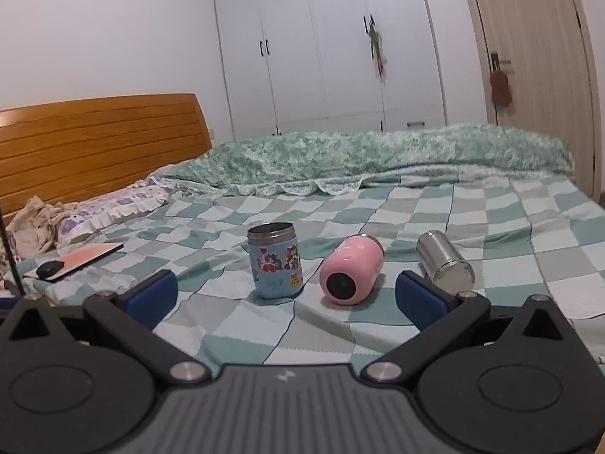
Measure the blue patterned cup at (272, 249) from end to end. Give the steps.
Actual span ≈ 12.6 cm
Endpoints: (269, 223), (280, 297)
Apparent span = √((280 − 269)² + (297 − 223)²) = 75 px
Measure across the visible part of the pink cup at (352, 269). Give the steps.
Actual span ≈ 8.0 cm
Endpoints: (327, 257), (375, 281)
Apparent span = √((375 − 327)² + (281 − 257)²) = 54 px
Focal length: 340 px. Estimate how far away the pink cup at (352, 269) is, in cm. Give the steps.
Distance from the camera = focal length × actual span / apparent span = 340 × 8.0 / 54 = 50.4 cm
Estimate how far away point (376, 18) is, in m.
2.064
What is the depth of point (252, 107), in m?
2.684
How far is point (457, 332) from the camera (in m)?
0.070
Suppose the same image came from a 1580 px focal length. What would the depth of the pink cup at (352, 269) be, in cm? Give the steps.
Distance from the camera = focal length × actual span / apparent span = 1580 × 8.0 / 54 = 234.1 cm
